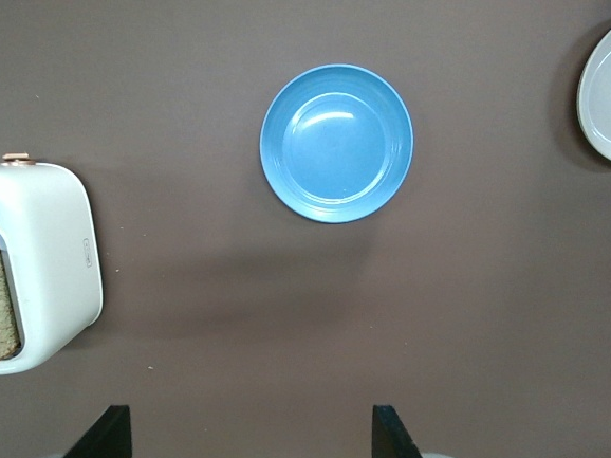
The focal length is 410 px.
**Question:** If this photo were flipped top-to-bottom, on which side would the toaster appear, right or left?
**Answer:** Left

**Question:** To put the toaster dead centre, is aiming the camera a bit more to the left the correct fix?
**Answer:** Yes

